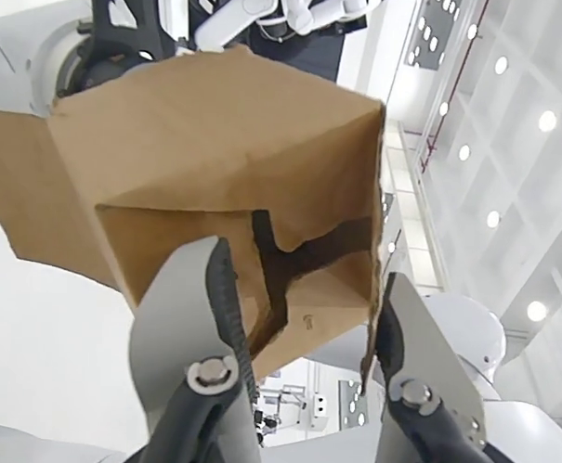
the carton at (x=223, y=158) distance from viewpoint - 117 millimetres.
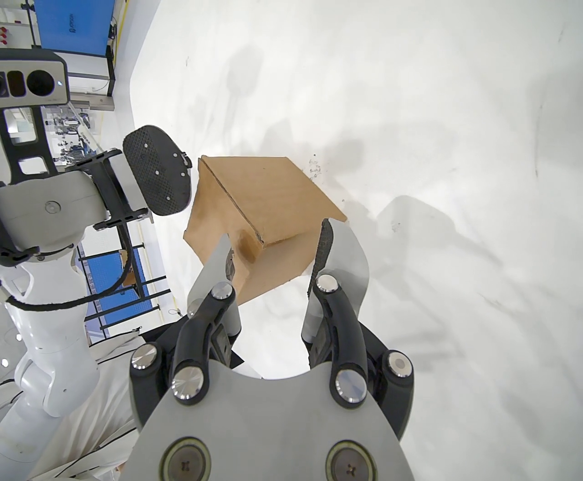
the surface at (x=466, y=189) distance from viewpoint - 103 millimetres.
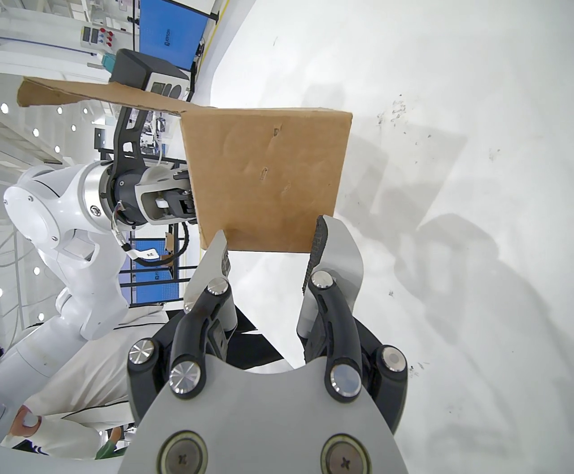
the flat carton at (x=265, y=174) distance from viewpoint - 111 millimetres.
